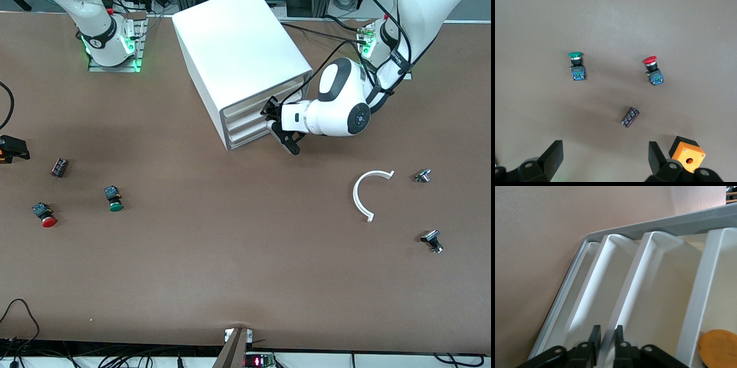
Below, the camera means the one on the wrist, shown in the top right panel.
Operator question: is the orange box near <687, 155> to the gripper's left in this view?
No
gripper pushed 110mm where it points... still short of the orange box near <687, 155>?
Yes
